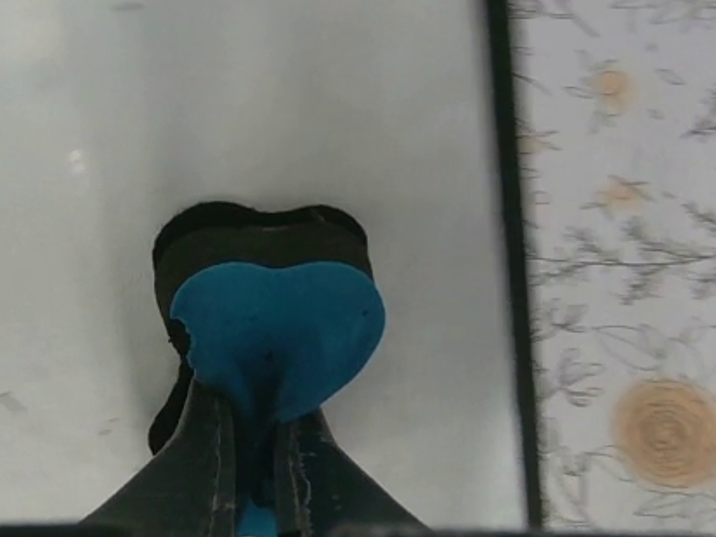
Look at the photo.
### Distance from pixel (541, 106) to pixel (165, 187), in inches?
Roughly 8.9 in in a straight line.

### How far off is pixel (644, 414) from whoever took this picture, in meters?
0.283 m.

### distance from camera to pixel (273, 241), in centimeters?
About 11.8 cm.

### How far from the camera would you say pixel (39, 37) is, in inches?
Somewhere near 4.1 in.

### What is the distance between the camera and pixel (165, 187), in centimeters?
12.0 cm from the camera.

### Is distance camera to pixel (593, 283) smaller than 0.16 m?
No

